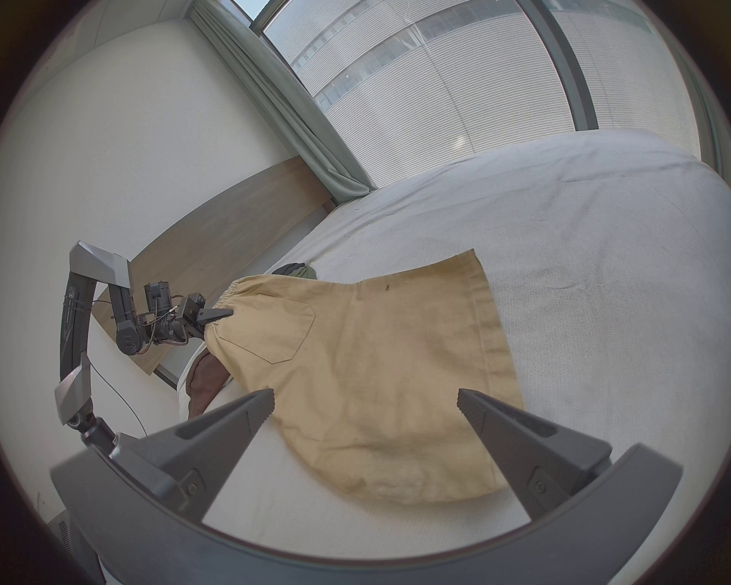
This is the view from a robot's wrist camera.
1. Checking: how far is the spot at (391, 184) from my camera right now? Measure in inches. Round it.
41 inches
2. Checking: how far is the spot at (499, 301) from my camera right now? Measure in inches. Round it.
7 inches
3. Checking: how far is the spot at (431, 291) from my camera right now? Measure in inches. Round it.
9 inches
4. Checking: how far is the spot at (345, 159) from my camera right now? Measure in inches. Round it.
43 inches
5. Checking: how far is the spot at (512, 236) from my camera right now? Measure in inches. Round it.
9 inches
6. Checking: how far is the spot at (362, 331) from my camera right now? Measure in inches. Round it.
10 inches
